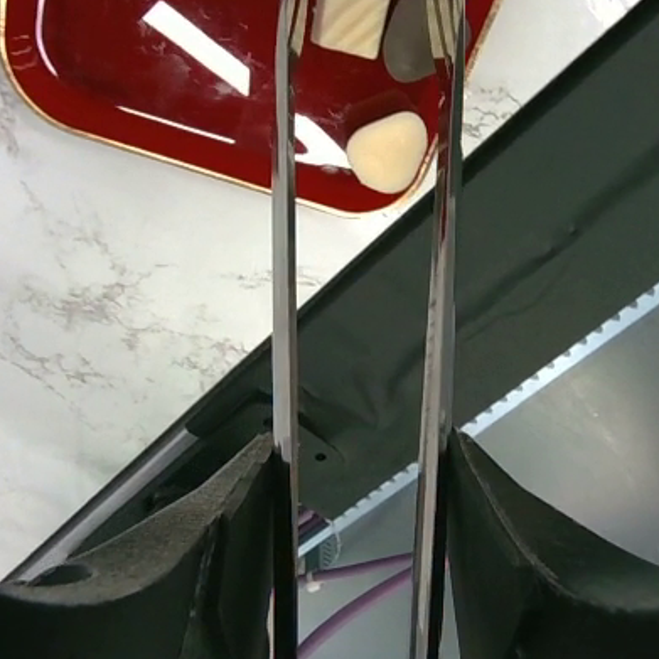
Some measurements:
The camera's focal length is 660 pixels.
- Does the cream heart fit in 0.08 meters of space side to side? Yes or no?
- Yes
- Report the point-to-point distance between the cream heart @ [390, 149] and the cream square @ [353, 14].
- 0.052 meters
